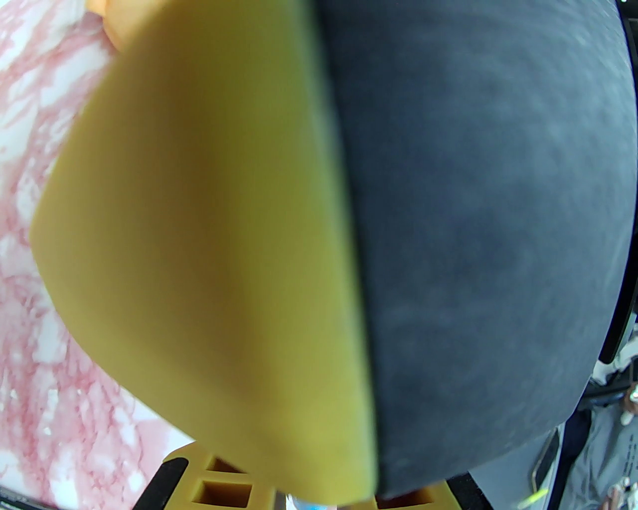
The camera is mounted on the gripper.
camera to the surface at x=51, y=318 distance pls
Round it. Reply in plain English.
Answer: 0.18 m.
camera to the surface at x=96, y=376 distance pls
Round it. Reply in plain English.
Answer: 0.19 m.
camera to the surface at x=70, y=448 distance pls
Round it. Reply in plain English.
Answer: 0.16 m.
camera to the surface at x=552, y=434 distance pls
Round it. Reply in plain English.
Answer: 0.45 m.
camera to the surface at x=105, y=500 distance pls
Round it. Reply in plain English.
Answer: 0.15 m.
camera to the surface at x=89, y=33 distance pls
Round it. Reply in plain English.
Answer: 0.25 m.
Let me check the distance from the surface at x=552, y=434 to the surface at x=51, y=318. Round it. Reply in plain English.
Answer: 0.78 m
From the camera's point of view, is the surface at x=549, y=474 more than 0.24 m away?
Answer: yep
